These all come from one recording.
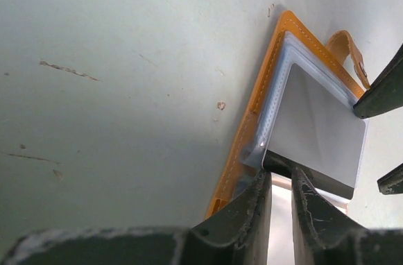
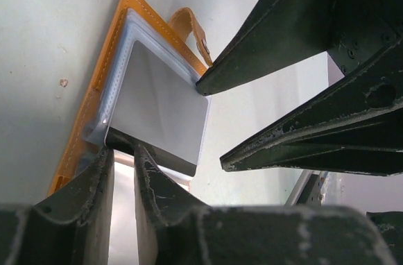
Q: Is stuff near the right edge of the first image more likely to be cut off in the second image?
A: No
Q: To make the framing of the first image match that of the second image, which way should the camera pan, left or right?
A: Right
